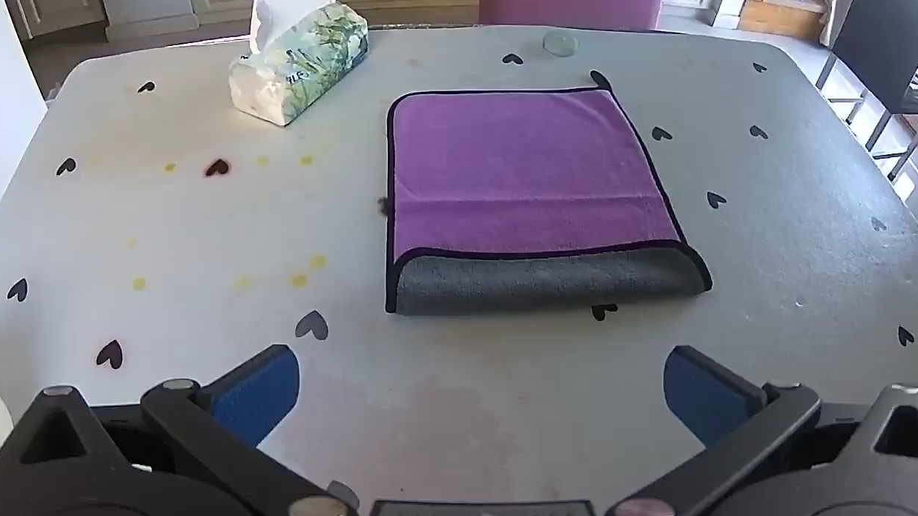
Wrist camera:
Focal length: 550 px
Does hugging the left side of the frame give more or less clearance from the tissue pack than hugging the right side?
(a) more (b) less
Answer: (b)
If this photo were printed mirror-reversed across a two-page spread, which page would the tissue pack be on, right or left?
(a) right (b) left
Answer: (a)
If the purple towel @ 521,200 and the tissue pack were each laid flat in a case, which would need the shorter case, the tissue pack or the purple towel @ 521,200?
(a) the purple towel (b) the tissue pack
Answer: (b)
